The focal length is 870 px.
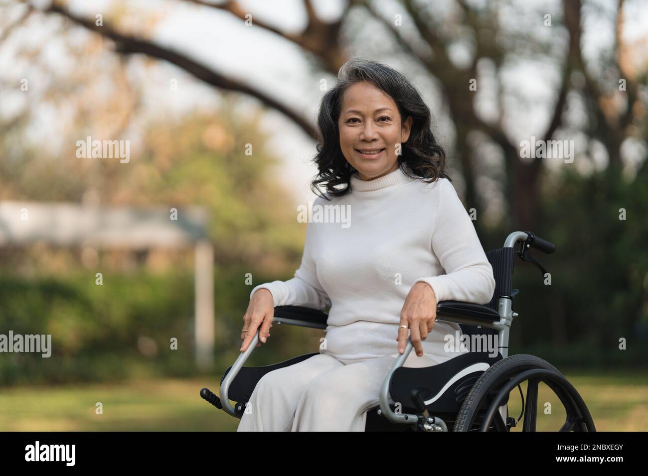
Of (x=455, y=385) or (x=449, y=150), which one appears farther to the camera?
(x=449, y=150)

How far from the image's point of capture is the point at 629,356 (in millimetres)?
10227

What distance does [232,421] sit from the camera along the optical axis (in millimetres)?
6672

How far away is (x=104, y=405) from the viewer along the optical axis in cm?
809

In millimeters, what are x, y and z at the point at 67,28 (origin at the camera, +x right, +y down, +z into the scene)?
(-3137, -2564, 10703)

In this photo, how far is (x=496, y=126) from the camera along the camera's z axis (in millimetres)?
12078

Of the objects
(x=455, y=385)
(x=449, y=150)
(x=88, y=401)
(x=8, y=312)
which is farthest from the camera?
(x=8, y=312)

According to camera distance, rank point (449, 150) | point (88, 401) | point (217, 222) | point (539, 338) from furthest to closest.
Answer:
point (217, 222) > point (539, 338) > point (88, 401) > point (449, 150)

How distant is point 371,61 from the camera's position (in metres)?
2.70

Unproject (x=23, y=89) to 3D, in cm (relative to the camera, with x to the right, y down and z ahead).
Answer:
(-358, -177, 1042)

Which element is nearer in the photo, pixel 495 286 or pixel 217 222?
pixel 495 286

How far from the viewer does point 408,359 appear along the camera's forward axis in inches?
99.6

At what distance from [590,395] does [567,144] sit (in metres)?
5.55

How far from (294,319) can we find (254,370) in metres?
0.21

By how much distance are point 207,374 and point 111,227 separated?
95.0 inches

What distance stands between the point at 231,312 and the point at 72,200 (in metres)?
14.1

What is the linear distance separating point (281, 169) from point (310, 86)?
969 inches

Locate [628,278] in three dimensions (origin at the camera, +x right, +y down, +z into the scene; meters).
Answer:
(3.49, 0.47, 10.02)

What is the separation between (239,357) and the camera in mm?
2648

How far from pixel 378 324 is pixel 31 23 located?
29.2 feet

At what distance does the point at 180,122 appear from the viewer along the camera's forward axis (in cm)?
2678

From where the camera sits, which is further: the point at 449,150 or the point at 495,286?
the point at 449,150

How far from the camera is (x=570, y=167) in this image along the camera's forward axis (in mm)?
10922
